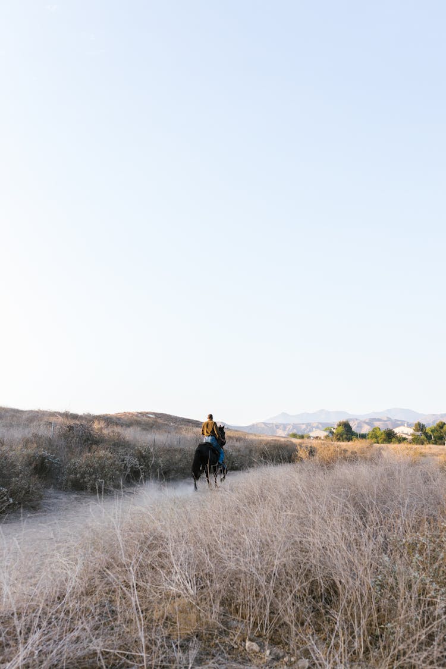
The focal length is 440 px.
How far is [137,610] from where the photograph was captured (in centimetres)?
397

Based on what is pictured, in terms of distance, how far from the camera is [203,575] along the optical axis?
14.5 feet

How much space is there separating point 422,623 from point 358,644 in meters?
0.60

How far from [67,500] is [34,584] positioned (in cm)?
760

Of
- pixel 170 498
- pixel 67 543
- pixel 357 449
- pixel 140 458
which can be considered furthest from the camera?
pixel 357 449

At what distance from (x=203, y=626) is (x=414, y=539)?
2.20 metres

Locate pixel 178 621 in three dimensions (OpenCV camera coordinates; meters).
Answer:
(-0.37, 2.38, 3.64)

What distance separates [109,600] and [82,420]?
3107 cm

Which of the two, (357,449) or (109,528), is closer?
(109,528)

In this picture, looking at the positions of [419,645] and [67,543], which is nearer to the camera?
[419,645]

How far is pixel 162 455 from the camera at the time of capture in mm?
18641

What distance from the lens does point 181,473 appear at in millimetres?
17703

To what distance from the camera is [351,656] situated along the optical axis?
10.4ft

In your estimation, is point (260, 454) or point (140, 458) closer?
point (140, 458)

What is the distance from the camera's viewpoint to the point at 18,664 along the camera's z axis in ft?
9.62

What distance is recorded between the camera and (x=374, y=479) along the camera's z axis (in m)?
8.35

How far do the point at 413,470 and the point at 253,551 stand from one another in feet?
23.2

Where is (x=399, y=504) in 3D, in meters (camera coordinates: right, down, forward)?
(2.54, 2.45, 6.31)

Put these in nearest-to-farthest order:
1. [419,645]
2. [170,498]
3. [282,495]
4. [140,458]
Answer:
[419,645] < [282,495] < [170,498] < [140,458]

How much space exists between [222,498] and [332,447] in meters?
15.1

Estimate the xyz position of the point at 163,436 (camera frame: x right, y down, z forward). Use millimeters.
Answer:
(-3474, 6005, 25750)

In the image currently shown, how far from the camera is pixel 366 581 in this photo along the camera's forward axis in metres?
3.79

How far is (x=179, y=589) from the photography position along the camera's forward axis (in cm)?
414
